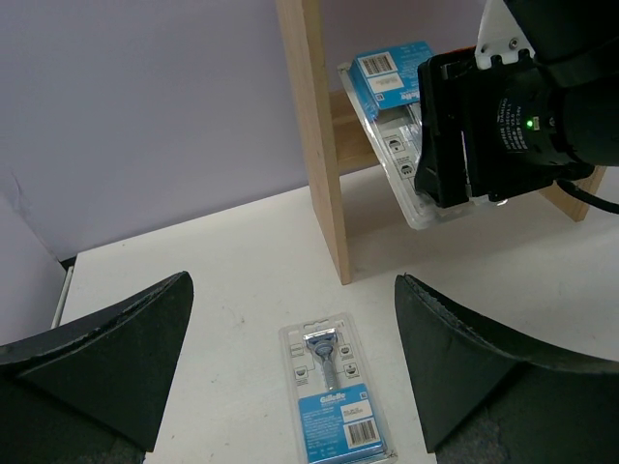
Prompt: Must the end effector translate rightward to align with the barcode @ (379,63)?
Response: Yes.

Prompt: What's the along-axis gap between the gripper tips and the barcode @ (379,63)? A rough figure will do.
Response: 12 inches.

